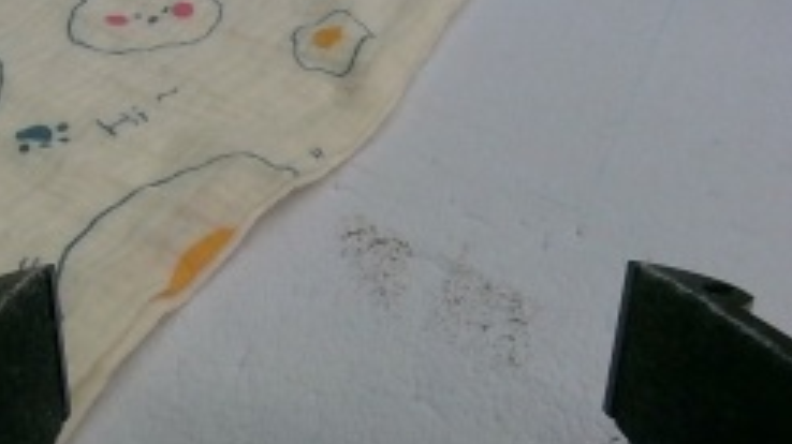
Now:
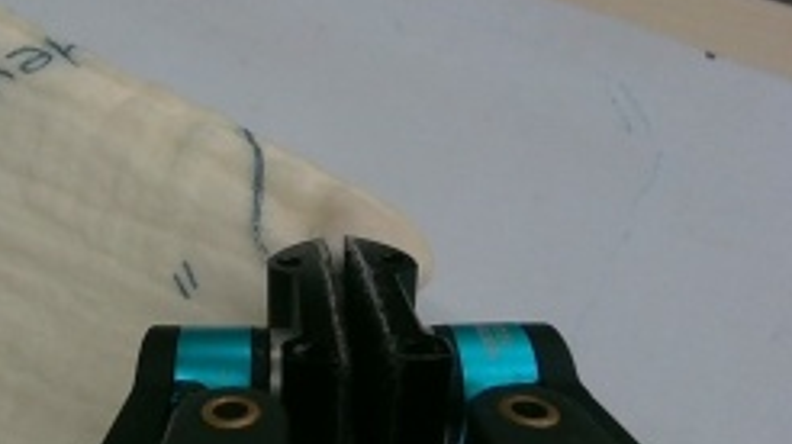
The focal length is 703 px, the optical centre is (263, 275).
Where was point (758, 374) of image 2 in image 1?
out of view
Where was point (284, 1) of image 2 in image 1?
out of view
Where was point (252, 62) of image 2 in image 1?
out of view
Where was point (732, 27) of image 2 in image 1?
out of view
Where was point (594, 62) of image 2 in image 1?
out of view
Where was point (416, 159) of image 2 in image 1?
out of view
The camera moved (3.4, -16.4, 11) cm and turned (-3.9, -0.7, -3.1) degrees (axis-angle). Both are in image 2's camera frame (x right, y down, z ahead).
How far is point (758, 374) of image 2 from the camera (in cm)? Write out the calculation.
Same point in image 1: out of view, so can't triangulate
Estimated depth ~ 14.6 cm
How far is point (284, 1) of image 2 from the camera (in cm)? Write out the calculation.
Same point in image 1: out of view, so can't triangulate
Estimated depth ~ 22.4 cm
